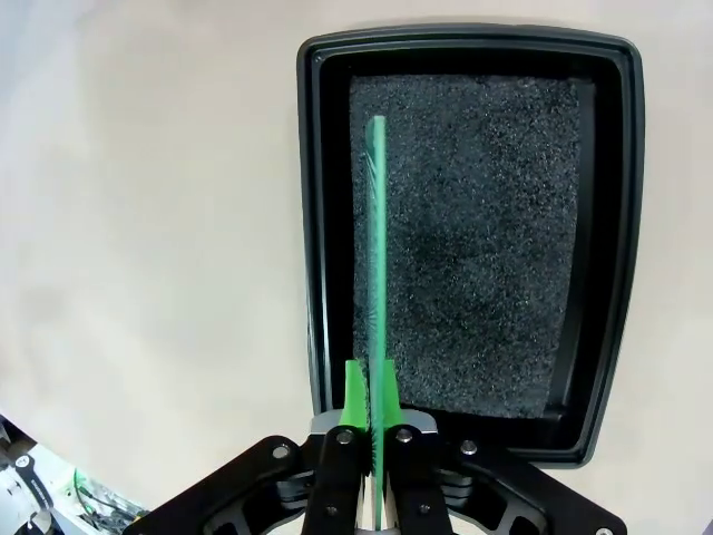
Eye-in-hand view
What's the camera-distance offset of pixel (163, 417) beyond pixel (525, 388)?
about 105 mm
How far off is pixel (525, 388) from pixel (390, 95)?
about 148 mm
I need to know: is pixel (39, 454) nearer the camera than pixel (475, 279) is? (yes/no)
no
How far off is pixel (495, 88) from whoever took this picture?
about 149 mm
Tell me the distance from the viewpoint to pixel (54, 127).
about 244 mm
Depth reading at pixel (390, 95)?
about 162 mm
